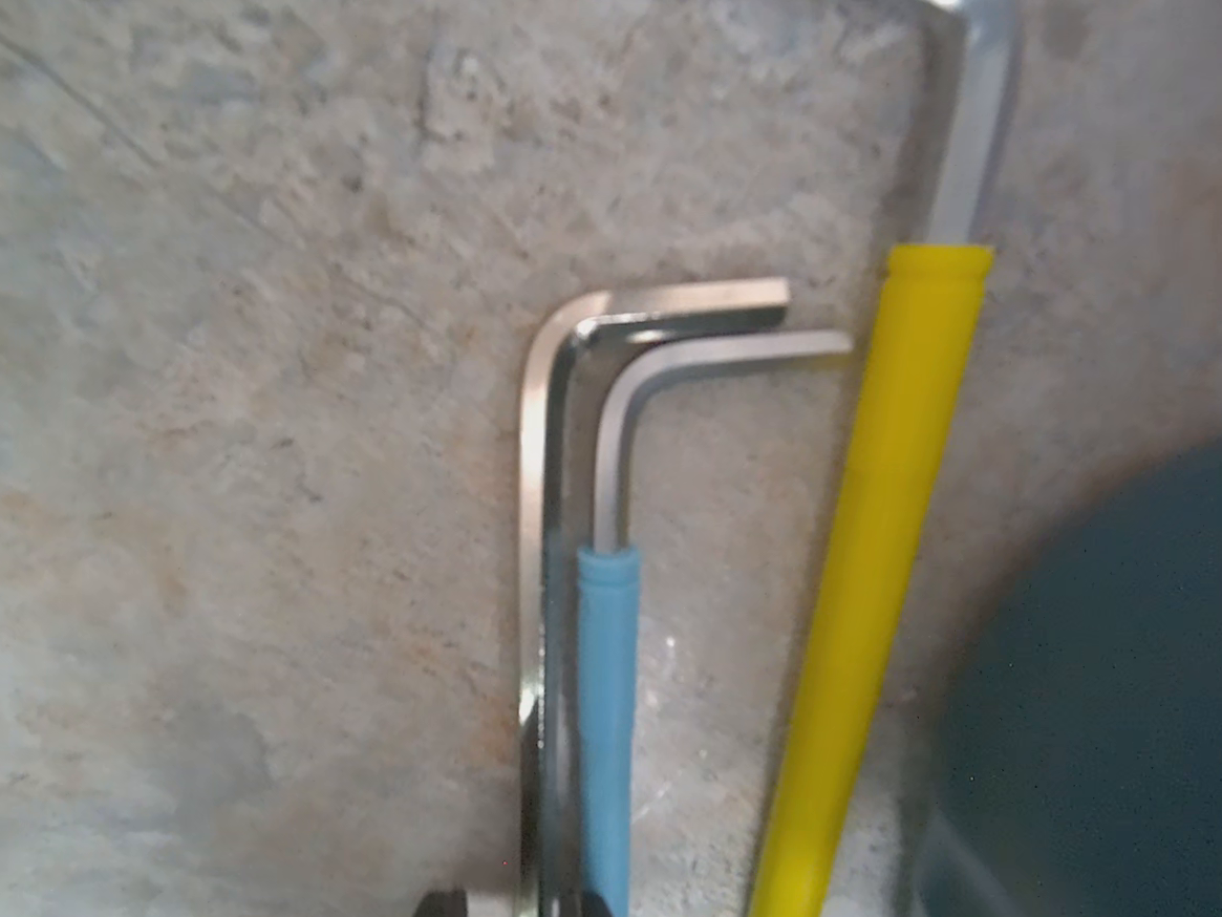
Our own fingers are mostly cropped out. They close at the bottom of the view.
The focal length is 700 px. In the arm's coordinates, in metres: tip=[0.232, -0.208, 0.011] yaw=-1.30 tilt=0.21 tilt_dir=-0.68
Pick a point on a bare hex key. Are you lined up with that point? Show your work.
Bare hex key: at (532, 620)
Spot straight below the gripper: (526, 893)
Offset right in the picture ≈ 0.001 m
Offset up in the picture ≈ 0.039 m
Picture right, in the arm's axes = (cos(yaw), sin(yaw)) = (cos(-1.30), sin(-1.30)) = (0.267, -0.964)
Picture up, in the arm's axes = (-sin(yaw), cos(yaw)) = (0.964, 0.267)
Move = offset right × picture right + offset up × picture up = 0.001 × (0.267, -0.964) + 0.039 × (0.964, 0.267) = (0.038, 0.009) m
Target = tip + move = (0.232, -0.208) + (0.038, 0.009) = (0.270, -0.199) m
Distance to move = √(0.038² + 0.009²) = 0.039 m
Lined up (within 0.02 m)? 0.039 ≥ 0.02, so no
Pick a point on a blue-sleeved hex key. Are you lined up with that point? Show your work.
Blue-sleeved hex key: at (604, 706)
Spot straight below the gripper: (526, 893)
Offset right in the picture ≈ 0.009 m
Offset up in the picture ≈ 0.029 m
Picture right, in the arm's axes = (cos(yaw), sin(yaw)) = (cos(-1.30), sin(-1.30)) = (0.267, -0.964)
Picture up, in the arm's axes = (-sin(yaw), cos(yaw)) = (0.964, 0.267)
Move = offset right × picture right + offset up × picture up = 0.009 × (0.267, -0.964) + 0.029 × (0.964, 0.267) = (0.030, -0.001) m
Target = tip + move = (0.232, -0.208) + (0.030, -0.001) = (0.262, -0.209) m
Distance to move = √(0.030² + (-0.001)²) = 0.030 m
Lined up (within 0.02 m)? 0.030 ≥ 0.02, so no
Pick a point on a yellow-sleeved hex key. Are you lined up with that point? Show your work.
Yellow-sleeved hex key: at (866, 620)
Spot straight below the gripper: (526, 893)
Offset right in the picture ≈ 0.038 m
Offset up in the picture ≈ 0.040 m
Picture right, in the arm's axes = (cos(yaw), sin(yaw)) = (cos(-1.30), sin(-1.30)) = (0.267, -0.964)
Picture up, in the arm's axes = (-sin(yaw), cos(yaw)) = (0.964, 0.267)
Move = offset right × picture right + offset up × picture up = 0.038 × (0.267, -0.964) + 0.040 × (0.964, 0.267) = (0.049, -0.026) m
Target = tip + move = (0.232, -0.208) + (0.049, -0.026) = (0.281, -0.234) m
Distance to move = √(0.049² + (-0.026)²) = 0.055 m
Lined up (within 0.02 m)? 0.055 ≥ 0.02, so no
